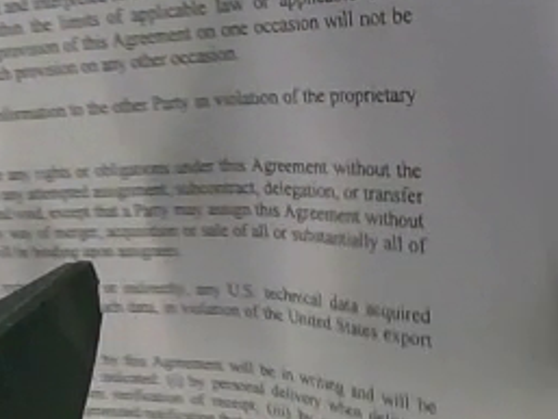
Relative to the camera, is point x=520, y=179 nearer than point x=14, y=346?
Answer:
No
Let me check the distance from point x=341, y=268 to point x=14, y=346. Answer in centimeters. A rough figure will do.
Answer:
7 cm
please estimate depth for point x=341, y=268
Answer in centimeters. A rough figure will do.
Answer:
17 cm
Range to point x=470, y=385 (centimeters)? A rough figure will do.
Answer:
16 cm
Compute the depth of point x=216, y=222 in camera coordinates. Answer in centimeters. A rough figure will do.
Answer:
17 cm
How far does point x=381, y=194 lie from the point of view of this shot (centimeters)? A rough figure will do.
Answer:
16 cm
